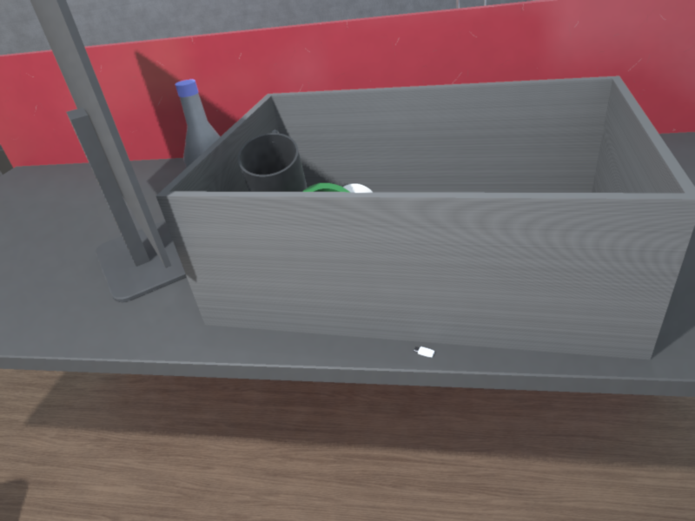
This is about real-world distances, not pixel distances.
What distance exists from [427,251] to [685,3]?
0.825m

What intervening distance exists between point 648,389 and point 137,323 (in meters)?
0.709

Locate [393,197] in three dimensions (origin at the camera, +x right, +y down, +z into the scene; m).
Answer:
(0.050, -0.070, 0.550)

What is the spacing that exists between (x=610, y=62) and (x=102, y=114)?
98.5 centimetres

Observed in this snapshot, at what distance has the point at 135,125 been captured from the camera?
128.9 cm

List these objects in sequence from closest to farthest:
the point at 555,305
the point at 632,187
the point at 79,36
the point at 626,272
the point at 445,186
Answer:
the point at 79,36
the point at 626,272
the point at 555,305
the point at 632,187
the point at 445,186

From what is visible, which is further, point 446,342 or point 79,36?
point 446,342

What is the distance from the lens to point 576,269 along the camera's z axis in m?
0.550

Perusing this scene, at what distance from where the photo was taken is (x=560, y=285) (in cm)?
56.7

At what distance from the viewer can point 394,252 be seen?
59.3cm

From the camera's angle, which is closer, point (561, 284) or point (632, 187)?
point (561, 284)

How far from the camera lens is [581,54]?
1.034 m

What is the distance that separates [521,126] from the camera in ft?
2.804

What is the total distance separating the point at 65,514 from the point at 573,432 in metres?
1.516

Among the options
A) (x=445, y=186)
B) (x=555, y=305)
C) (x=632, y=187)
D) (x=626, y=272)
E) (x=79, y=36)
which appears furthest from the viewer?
(x=445, y=186)

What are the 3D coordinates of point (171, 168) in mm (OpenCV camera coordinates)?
(-449, -234, 1270)

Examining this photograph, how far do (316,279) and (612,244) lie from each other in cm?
34.4

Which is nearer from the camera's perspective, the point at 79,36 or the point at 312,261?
the point at 79,36

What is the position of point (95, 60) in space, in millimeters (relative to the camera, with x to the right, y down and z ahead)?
(-609, -484, 1202)

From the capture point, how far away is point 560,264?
0.551 meters

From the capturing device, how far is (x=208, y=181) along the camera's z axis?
724 millimetres

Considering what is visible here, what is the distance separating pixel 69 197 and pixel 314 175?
63.4 centimetres

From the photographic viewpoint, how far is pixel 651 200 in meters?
0.486
